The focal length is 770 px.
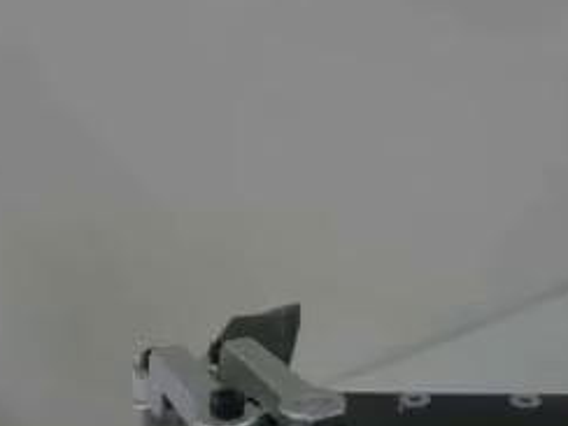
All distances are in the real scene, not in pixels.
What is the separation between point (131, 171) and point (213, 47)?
12.2cm

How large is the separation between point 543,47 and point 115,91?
34.8cm

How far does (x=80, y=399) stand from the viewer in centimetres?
71.5

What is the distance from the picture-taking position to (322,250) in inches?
26.06

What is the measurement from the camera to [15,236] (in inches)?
26.53

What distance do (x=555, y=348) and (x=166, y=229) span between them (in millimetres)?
332

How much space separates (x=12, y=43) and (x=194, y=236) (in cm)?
20.6

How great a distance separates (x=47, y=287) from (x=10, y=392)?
0.337 ft

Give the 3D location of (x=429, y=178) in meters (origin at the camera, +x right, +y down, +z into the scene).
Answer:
(0.123, -0.029, 0.637)

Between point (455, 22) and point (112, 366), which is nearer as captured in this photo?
point (455, 22)

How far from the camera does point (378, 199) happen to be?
25.40 inches

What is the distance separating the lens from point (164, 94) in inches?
24.78

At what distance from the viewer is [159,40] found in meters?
0.62

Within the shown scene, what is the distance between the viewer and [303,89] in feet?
2.04

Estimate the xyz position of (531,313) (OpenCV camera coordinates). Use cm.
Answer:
(21.9, 8.9, 65.9)

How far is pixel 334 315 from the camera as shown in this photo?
678 millimetres

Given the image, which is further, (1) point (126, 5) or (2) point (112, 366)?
(2) point (112, 366)

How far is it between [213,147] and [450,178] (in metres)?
0.20

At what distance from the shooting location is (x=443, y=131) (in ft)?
2.05

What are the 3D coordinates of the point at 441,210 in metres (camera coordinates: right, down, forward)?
(0.135, -0.002, 0.645)
